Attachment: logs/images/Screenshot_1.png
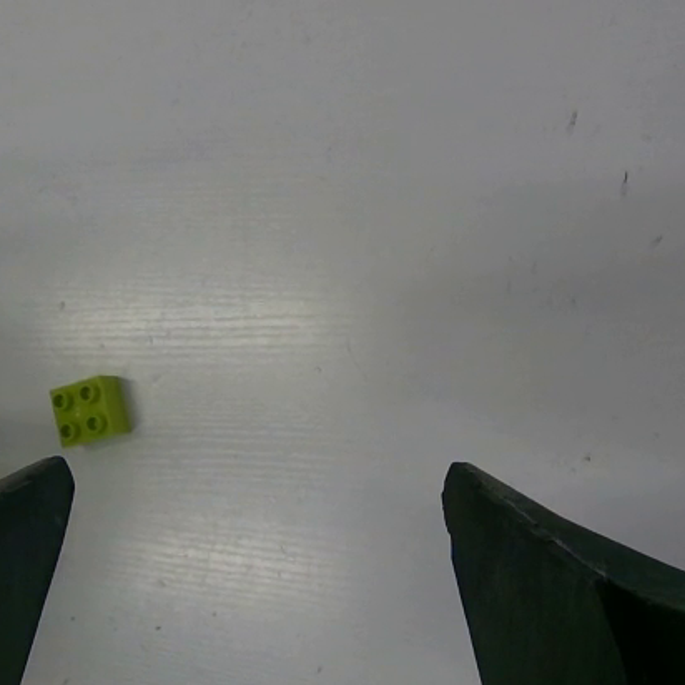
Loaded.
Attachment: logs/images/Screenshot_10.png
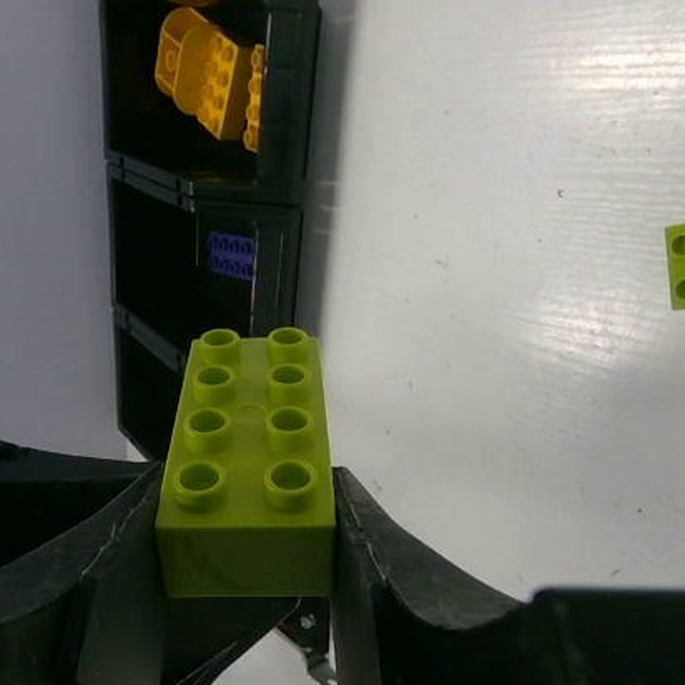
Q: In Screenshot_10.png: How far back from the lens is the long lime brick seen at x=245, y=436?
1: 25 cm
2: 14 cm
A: 2
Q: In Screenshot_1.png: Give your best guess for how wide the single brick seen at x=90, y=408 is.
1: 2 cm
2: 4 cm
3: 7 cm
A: 2
